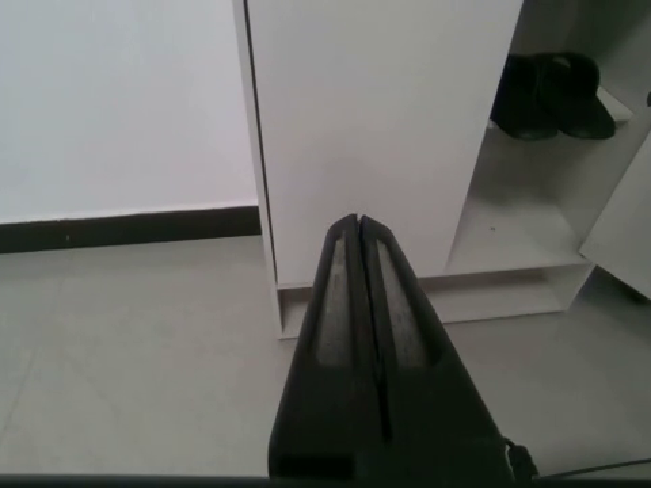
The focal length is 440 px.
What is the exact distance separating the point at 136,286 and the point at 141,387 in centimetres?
21.4

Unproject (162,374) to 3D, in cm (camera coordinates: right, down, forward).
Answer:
(-28.5, 22.7, 75.7)

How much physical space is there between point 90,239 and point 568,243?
0.935 meters

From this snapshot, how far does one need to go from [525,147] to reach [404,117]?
524 millimetres

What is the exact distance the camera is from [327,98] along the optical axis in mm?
485

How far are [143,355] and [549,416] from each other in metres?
0.709

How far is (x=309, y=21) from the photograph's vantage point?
16.88 inches

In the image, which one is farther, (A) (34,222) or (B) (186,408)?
(A) (34,222)

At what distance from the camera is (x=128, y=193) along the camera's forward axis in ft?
2.863

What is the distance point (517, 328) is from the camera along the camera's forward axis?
844 millimetres

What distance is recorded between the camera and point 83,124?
76.8 cm

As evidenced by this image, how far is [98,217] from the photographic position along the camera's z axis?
0.889 m

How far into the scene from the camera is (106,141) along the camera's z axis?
2.611 feet

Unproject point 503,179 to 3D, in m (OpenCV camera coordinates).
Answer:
(0.354, -0.128, 0.884)

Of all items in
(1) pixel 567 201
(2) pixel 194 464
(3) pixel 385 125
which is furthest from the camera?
(1) pixel 567 201

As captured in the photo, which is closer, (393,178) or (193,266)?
(393,178)

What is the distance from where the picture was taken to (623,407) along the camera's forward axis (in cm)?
74.7

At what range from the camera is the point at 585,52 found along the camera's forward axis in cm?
73.1

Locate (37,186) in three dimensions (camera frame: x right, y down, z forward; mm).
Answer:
(-554, -111, 835)

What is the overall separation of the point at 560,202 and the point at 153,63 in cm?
76.2

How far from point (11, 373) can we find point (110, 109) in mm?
491

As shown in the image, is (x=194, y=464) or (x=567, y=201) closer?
(x=194, y=464)

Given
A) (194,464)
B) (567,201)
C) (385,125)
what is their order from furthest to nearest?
(567,201)
(194,464)
(385,125)
